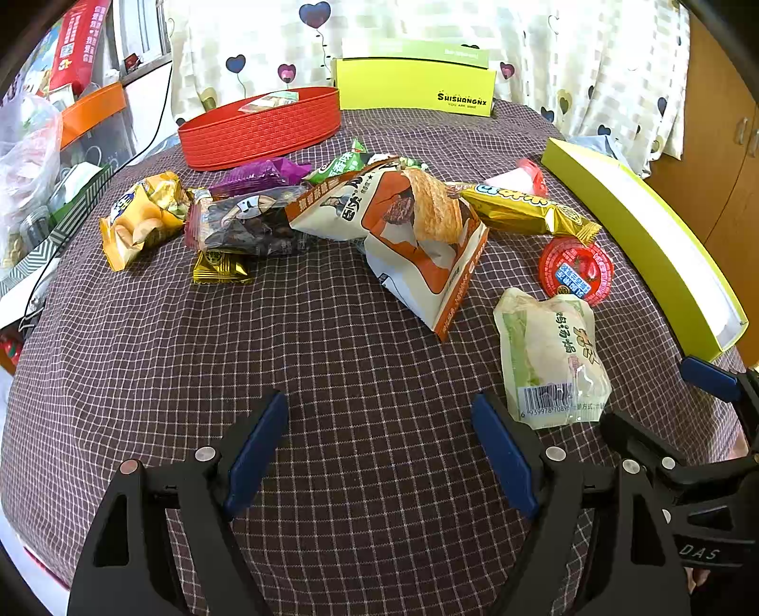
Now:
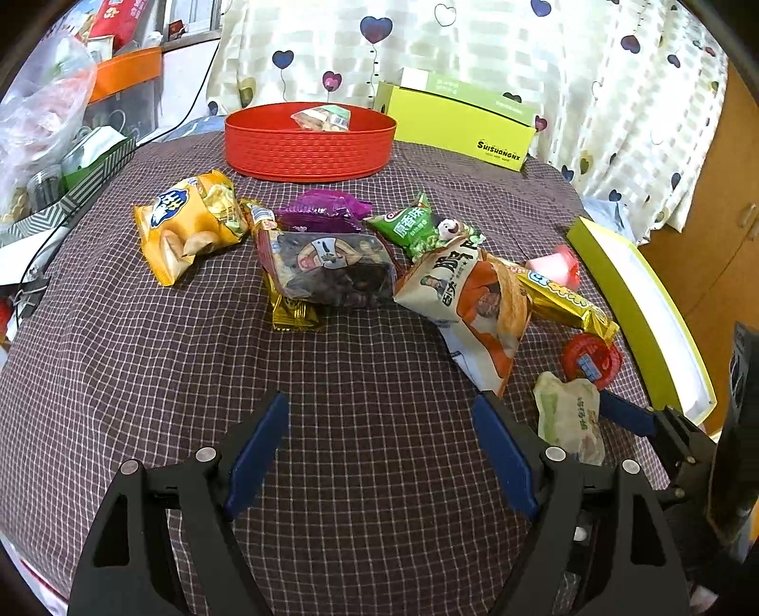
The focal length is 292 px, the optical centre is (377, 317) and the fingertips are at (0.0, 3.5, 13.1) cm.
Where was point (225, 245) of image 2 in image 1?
[172, 229]
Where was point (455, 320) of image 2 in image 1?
[363, 235]
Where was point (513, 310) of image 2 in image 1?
[435, 213]
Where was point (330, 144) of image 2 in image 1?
[267, 121]
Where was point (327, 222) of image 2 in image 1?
[257, 186]
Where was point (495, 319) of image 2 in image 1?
[410, 224]
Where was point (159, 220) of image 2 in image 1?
[113, 220]
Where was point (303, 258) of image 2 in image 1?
[227, 218]
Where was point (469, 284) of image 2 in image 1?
[378, 197]
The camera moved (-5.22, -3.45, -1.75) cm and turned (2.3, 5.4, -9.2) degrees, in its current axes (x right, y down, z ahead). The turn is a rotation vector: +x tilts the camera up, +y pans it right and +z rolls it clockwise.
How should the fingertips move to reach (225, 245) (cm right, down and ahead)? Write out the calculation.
Match in image 1: (172, 229)
Lens distortion: too large to triangulate
Estimated depth: about 17.5 cm
Right of the camera: about -10.3 cm
Down from the camera: about -4.9 cm
Offset = (right, down, depth) - fingertips = (-10.3, -4.9, 17.5) - (0.0, 3.5, 13.1) = (-10.3, -8.4, 4.4) cm
Between the fingers? no
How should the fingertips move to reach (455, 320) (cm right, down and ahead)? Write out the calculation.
Match in image 1: (363, 235)
Lens distortion: small
Without the rotation = (363, 235) rotated by (-2.3, -5.4, 9.2) degrees = (348, 244)
Parallax in x = 348 - 455 = -107 px
Pixels from centre = 348 - 377 = -29 px
Depth = (focal length * move right - pixels from centre * move ahead) / parallax = (292 * (-5.22) - (-29) * (-1.75)) / (-107) = (-1524.24 - 50.75) / (-107) = -1574.99 / (-107) = 14.7 cm
Right of the camera = (x - centre x) * depth / focal length = (455 - 377) * 14.7 / 292 = 3.9 cm
Down from the camera = (y - centre y) * depth / focal length = (320 - 317) * 14.7 / 292 = 0.2 cm
Offset = (right, down, depth) - fingertips = (3.9, 0.2, 14.7) - (0.0, 3.5, 13.1) = (3.9, -3.3, 1.6) cm
Between the fingers? no
